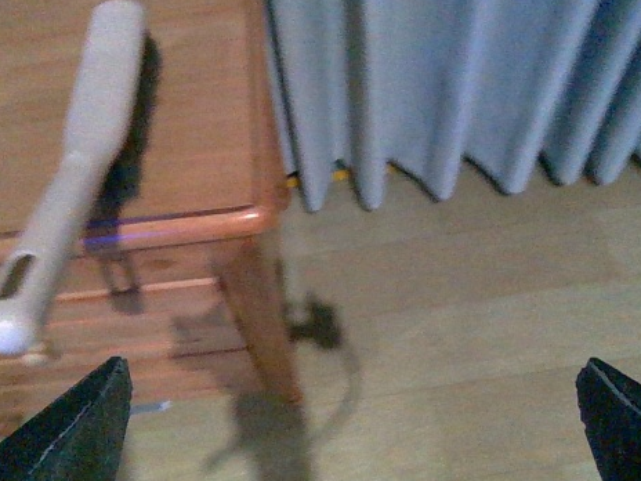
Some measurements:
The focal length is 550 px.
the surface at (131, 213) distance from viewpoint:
33.8 centimeters
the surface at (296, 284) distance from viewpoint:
80.7 centimeters
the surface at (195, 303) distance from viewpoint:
40.3 centimeters
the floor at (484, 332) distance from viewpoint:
74.0 centimeters
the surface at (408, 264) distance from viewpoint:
81.0 centimeters
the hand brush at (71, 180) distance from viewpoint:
28.2 centimeters
